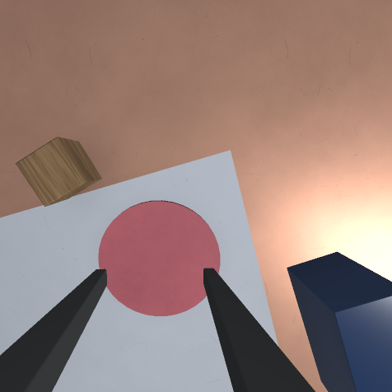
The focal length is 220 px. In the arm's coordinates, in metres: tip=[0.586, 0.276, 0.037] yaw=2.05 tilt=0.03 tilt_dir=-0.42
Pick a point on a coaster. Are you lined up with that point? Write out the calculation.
Coaster: pixel (158, 258)
Going straight down, the gripper lands at: (158, 257)
Offset right in the picture ≈ 0.000 m
Offset up in the picture ≈ -0.001 m
Picture right, in the arm's axes = (cos(yaw), sin(yaw)) = (cos(2.05), sin(2.05)) = (-0.461, 0.887)
Picture up, in the arm's axes = (-sin(yaw), cos(yaw)) = (-0.887, -0.461)
Move = offset right × picture right + offset up × picture up = 0.000 × (-0.461, 0.887) + (-0.001) × (-0.887, -0.461) = (0.001, 0.000) m
Goal = tip + move = (0.586, 0.276) + (0.001, 0.000) = (0.587, 0.276) m
Length of the move = √(0.001² + 0.000²) = 0.001 m
Lined up (within 0.02 m)? 0.001 < 0.02, so yes
